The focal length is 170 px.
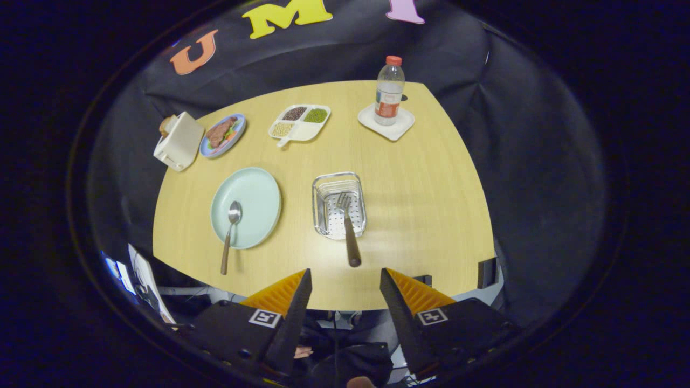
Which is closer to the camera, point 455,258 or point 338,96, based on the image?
point 455,258

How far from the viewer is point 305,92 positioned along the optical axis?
1.733 ft

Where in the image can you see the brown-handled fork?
[349, 229]

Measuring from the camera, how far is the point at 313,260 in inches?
11.78

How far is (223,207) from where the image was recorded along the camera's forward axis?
342mm

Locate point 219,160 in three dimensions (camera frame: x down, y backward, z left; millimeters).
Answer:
(-131, -419, 408)

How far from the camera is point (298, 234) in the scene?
1.052 ft

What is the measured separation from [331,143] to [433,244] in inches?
13.58

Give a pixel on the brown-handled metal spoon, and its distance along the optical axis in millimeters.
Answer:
[230,231], 302 millimeters

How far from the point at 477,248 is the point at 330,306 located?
0.326 meters

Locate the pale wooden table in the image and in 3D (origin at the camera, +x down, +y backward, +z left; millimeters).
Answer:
[420, 183], at (-34, -347, -149)

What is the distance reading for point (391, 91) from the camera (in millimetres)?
295

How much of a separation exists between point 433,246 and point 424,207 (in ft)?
0.301

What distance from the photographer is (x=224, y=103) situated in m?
0.595

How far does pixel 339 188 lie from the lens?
0.309m

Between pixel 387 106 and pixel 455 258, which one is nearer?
pixel 455 258

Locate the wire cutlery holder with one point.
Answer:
[338,205]

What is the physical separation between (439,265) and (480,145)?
0.708 m

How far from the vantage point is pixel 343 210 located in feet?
1.039

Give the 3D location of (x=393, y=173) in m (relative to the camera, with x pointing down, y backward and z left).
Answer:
(-0.059, -0.361, -0.094)

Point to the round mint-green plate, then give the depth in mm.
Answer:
(253, 200), 350 mm
